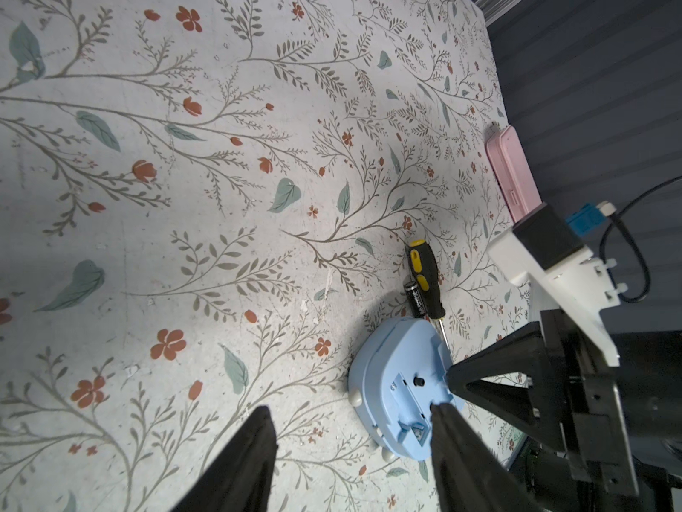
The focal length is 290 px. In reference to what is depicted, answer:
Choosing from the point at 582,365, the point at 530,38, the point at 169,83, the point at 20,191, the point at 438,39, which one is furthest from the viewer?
the point at 530,38

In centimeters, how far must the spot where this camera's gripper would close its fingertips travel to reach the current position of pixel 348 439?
15.3

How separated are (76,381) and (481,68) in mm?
663

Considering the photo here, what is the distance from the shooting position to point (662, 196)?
0.457m

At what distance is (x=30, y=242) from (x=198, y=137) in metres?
0.099

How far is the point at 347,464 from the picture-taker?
219mm

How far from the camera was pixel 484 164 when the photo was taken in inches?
18.49

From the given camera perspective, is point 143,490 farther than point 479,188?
No

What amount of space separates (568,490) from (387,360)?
0.338 m

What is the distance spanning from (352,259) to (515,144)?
0.422 metres

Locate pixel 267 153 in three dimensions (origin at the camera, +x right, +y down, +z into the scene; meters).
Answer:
(-0.055, -0.073, 0.219)

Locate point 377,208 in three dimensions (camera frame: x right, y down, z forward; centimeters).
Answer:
(3.6, -4.4, 28.5)

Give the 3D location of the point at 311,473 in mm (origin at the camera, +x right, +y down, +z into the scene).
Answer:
(-20, 142, 200)

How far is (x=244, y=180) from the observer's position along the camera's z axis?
0.203 m

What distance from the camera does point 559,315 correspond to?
0.621 ft

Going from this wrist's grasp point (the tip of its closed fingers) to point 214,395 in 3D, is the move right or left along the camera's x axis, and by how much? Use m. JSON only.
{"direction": "left", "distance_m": 0.077}

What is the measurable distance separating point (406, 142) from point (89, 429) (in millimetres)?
342

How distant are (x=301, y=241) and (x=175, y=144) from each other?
100 millimetres

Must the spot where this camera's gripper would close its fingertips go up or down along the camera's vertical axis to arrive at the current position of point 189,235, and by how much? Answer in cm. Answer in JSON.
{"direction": "up", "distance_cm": 6.2}

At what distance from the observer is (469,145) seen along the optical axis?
1.453ft

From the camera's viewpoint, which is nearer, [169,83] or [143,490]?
[143,490]

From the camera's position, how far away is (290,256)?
217 mm

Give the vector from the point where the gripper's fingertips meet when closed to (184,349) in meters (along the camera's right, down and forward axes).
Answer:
(-0.091, -0.001, 0.070)

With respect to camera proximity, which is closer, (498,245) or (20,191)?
(20,191)

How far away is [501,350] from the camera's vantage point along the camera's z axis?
199 millimetres

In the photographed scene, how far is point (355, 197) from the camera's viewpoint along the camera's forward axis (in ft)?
0.881

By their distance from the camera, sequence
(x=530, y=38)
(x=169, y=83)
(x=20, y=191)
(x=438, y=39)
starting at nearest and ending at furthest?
(x=20, y=191) < (x=169, y=83) < (x=438, y=39) < (x=530, y=38)
